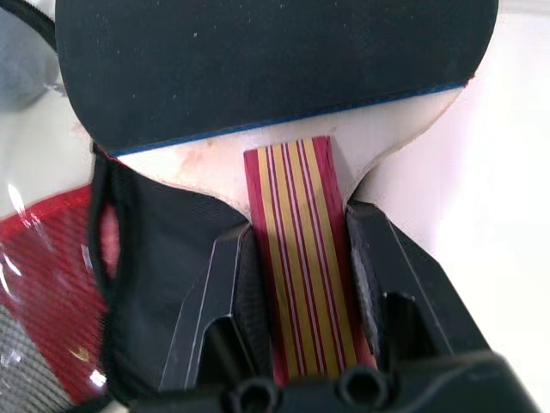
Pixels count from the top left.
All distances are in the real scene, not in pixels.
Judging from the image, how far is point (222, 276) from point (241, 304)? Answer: 0.8 centimetres
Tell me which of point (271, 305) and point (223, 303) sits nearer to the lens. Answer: point (223, 303)
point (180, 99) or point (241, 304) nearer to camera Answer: point (241, 304)
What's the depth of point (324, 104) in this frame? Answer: 9.8 centimetres
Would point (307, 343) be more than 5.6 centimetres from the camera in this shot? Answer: yes
